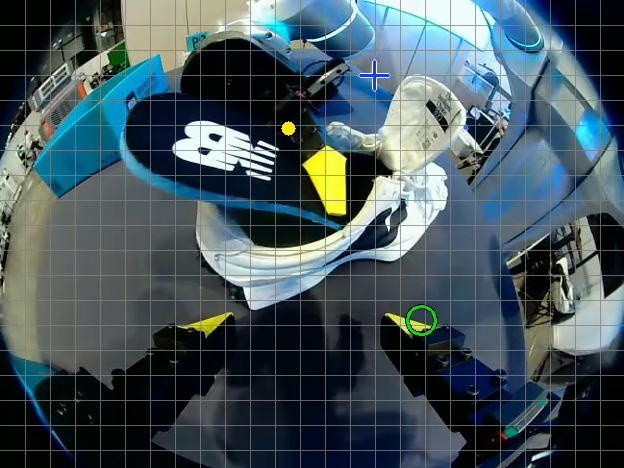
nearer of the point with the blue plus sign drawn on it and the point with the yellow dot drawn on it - the point with the yellow dot drawn on it
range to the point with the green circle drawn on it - 194 mm
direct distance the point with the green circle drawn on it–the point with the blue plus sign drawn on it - 2469 mm
